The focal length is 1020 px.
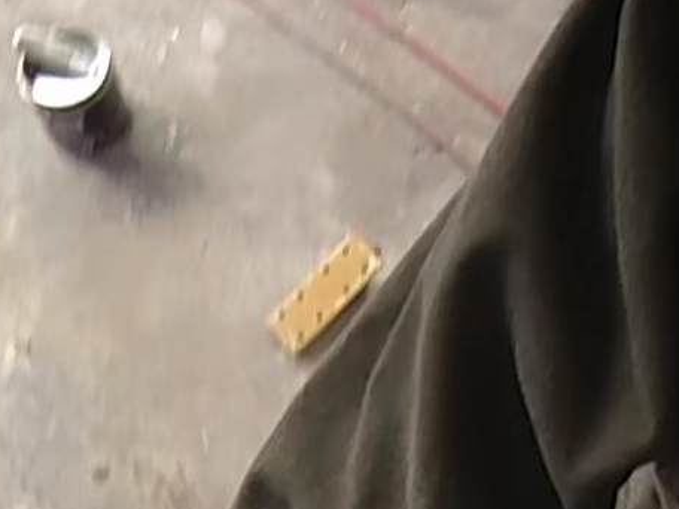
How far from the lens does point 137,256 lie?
1.685 m

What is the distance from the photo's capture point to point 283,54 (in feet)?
5.835

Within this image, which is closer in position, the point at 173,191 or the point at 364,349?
the point at 364,349

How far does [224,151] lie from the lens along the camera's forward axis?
172.4cm

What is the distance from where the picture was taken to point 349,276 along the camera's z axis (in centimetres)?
154.5

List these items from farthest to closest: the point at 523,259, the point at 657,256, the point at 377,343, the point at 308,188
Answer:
the point at 308,188 → the point at 377,343 → the point at 523,259 → the point at 657,256

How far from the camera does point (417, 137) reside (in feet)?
5.641

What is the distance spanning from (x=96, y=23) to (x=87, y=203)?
0.330m

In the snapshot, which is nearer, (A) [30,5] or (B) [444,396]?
(B) [444,396]

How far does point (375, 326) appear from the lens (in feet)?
1.185

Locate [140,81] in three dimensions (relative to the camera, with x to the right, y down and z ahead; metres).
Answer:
(-0.346, -0.302, 1.769)

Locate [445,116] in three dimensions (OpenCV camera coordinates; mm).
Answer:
(179, -232, 1728)

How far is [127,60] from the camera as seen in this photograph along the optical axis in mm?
1793

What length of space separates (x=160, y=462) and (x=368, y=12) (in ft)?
2.776

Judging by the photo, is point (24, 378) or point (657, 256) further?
point (24, 378)

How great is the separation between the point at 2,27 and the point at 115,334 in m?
0.614

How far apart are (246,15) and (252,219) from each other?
376mm

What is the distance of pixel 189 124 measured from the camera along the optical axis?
176.8 cm

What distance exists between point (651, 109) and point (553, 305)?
0.068 meters

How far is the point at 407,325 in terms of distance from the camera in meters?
0.337

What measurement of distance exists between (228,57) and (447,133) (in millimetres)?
409

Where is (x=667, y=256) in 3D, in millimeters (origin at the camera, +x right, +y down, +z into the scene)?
(81, 1, 255)

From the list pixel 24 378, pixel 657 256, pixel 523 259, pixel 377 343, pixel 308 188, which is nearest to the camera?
pixel 657 256
